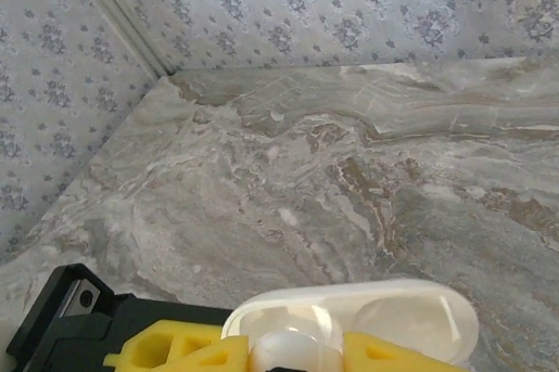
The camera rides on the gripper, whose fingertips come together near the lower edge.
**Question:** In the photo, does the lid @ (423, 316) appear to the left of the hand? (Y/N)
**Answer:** N

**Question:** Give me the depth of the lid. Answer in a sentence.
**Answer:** By my estimate, the lid is 0.102 metres from the camera.

